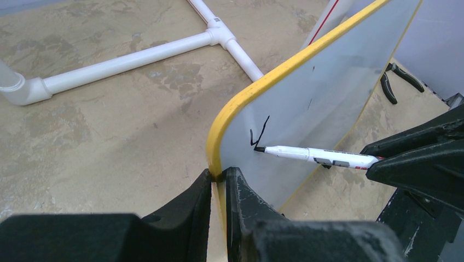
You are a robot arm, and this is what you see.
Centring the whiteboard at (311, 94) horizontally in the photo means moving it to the left.
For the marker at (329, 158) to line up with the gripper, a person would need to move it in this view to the left.
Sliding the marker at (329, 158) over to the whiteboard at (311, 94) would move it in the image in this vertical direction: up.
